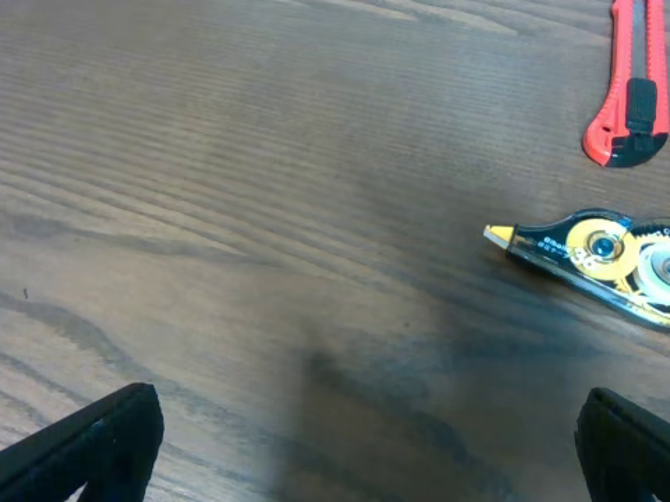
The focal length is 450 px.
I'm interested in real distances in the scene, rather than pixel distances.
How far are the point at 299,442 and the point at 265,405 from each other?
2.2 centimetres

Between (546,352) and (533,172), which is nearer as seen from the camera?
(546,352)

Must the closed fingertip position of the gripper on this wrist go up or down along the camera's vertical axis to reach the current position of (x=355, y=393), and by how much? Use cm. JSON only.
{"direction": "down", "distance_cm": 2.8}

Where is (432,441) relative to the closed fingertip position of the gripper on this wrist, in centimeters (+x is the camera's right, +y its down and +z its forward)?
(3.4, 4.3, 8.5)

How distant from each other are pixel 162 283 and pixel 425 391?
140mm

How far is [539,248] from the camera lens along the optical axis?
7.98 inches

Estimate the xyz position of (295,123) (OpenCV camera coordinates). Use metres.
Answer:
(-0.024, -0.080, 0.286)

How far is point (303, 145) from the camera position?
0.900 feet

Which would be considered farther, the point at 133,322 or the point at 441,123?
the point at 441,123

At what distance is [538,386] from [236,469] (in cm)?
12.9

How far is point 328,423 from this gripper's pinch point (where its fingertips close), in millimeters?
102

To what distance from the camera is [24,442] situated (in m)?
0.071

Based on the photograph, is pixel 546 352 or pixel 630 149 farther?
pixel 630 149

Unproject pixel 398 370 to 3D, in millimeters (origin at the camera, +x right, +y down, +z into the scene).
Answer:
(28, 52, 197)

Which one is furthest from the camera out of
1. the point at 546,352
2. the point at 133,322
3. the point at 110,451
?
the point at 133,322

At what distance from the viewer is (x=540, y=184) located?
238 millimetres

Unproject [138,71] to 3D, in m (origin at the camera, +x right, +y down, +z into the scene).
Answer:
(-0.140, -0.129, 0.334)

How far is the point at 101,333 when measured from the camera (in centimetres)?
22.5

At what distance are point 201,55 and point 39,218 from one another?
0.518 feet

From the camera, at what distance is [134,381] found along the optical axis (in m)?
0.210

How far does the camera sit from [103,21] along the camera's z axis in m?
0.376

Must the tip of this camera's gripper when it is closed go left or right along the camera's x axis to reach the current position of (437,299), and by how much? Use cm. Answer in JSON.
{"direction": "right", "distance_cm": 4.3}

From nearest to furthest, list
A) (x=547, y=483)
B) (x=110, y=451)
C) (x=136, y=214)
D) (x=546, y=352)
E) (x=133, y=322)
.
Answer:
(x=110, y=451), (x=547, y=483), (x=546, y=352), (x=133, y=322), (x=136, y=214)

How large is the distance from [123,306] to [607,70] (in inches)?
12.51

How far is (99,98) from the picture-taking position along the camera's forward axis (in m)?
0.323

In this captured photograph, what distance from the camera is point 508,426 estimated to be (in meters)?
0.179

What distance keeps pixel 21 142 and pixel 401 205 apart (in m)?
0.252
